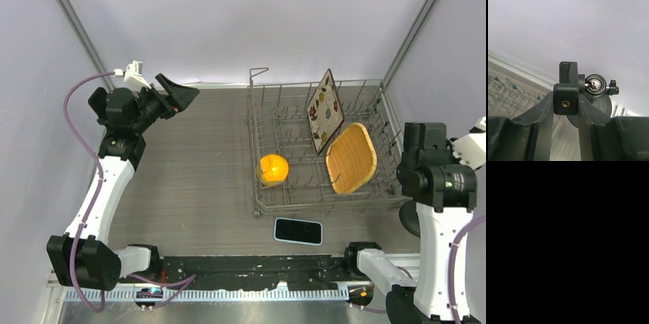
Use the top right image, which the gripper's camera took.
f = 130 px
The spot at (x=581, y=136) — depth? A rough figure will do. Say it as you would aloud. Answer: Ninety-seven millimetres
Depth-wise, the spot at (x=606, y=118) or the spot at (x=647, y=126): which comes first? Answer: The spot at (x=647, y=126)
Which is the far one, the spot at (x=563, y=108) or the spot at (x=626, y=30)? Answer: The spot at (x=626, y=30)
Report the depth value at the spot at (x=632, y=68). A rough figure will do. Say it as you would aloud. Answer: Three hundred forty millimetres
What is the distance between the camera and the spot at (x=510, y=47)? A rough figure will do. Say it as you would aloud. Answer: Five hundred forty-four millimetres
Let me check the distance from the spot at (x=510, y=47) to the spot at (x=632, y=68). A rough figure will do. Say it as you would aloud. Answer: Four hundred sixty-nine millimetres
